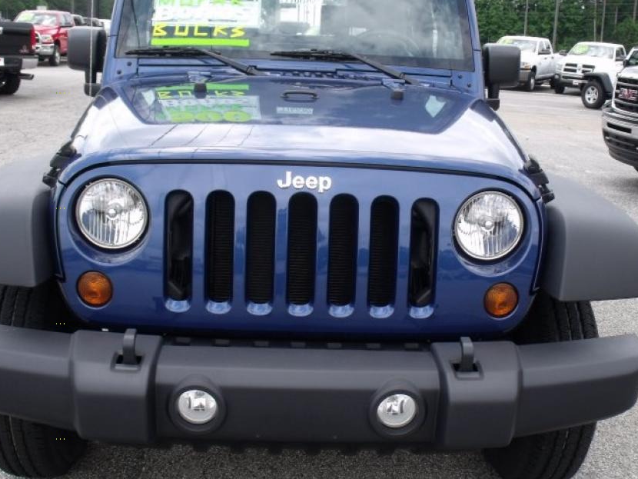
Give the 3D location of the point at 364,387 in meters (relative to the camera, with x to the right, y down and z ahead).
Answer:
(0.12, 0.37, 2.08)

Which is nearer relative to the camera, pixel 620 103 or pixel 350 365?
pixel 350 365

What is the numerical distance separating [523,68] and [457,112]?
2282cm

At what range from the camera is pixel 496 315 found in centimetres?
230

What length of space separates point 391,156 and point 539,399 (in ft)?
2.46

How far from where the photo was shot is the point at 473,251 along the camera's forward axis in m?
2.25

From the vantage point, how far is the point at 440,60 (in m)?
3.59

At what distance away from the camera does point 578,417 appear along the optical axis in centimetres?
222

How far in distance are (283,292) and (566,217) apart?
0.82 m

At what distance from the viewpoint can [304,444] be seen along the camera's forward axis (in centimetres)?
218

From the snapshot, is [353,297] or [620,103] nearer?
[353,297]

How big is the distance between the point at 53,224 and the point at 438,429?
1.17m

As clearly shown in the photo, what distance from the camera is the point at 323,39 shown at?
3.55m

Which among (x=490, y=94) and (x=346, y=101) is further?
(x=490, y=94)

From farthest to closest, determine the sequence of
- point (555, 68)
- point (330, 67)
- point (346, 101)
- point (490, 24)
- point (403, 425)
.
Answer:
point (490, 24) > point (555, 68) > point (330, 67) > point (346, 101) > point (403, 425)

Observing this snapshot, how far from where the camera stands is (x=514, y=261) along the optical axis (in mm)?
2266

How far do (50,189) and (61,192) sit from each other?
3.5 inches

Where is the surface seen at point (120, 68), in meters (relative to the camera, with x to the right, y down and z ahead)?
(-0.85, -0.73, 3.49)

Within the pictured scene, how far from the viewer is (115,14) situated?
3637 mm

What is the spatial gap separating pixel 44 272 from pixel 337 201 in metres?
0.82

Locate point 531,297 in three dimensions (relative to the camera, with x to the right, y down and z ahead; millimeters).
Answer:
(597, 162, 2331)

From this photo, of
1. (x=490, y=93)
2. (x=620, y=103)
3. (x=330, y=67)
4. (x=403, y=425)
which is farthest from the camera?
(x=620, y=103)

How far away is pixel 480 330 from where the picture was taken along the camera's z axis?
232 cm
